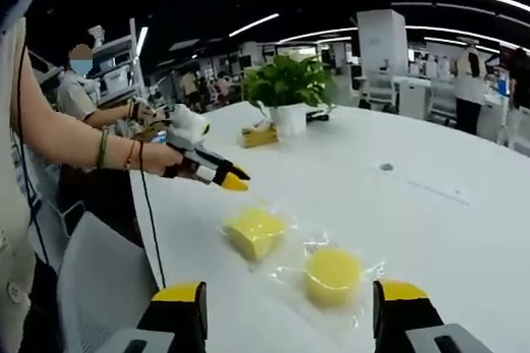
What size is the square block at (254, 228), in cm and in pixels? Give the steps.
Real span ≈ 9.6 cm
Edges: (234, 249), (270, 213)
Span in pixels = √((270 - 234)² + (249 - 213)²) = 51 px
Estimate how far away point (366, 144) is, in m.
0.694
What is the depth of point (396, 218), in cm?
38.6
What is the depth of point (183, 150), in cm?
34.9
